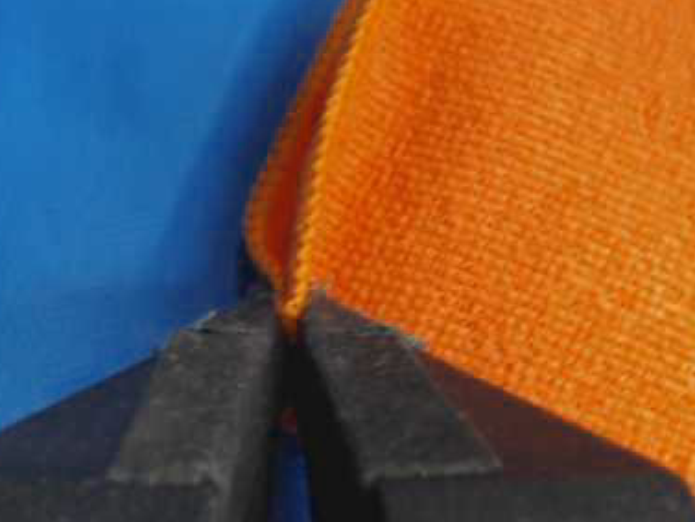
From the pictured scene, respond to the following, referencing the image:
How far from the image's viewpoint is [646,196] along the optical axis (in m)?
0.179

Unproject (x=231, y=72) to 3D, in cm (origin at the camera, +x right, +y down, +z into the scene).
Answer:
(-1.8, -2.9, 17.8)

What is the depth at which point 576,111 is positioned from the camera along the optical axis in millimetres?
182

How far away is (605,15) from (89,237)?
0.087 metres

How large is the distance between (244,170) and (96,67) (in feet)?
0.091

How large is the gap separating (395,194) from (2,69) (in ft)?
0.203

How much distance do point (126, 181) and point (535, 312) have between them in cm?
6.2

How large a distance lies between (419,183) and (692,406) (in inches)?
1.98

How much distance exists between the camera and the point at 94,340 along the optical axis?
0.161 m

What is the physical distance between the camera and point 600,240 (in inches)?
6.95

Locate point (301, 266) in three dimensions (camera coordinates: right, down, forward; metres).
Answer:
(-0.006, 0.001, 0.156)

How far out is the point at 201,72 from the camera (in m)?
0.177

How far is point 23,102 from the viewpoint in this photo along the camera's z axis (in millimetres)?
172

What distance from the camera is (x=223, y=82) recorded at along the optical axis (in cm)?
17.7

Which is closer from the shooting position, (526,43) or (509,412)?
(509,412)

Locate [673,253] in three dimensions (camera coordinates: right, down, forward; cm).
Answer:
(4.8, -0.1, 17.7)

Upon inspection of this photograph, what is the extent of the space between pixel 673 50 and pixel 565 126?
0.073 feet

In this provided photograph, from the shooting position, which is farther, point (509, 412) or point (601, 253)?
point (601, 253)

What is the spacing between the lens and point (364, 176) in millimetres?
176

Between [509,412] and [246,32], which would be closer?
[509,412]

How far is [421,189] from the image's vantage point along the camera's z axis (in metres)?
0.177
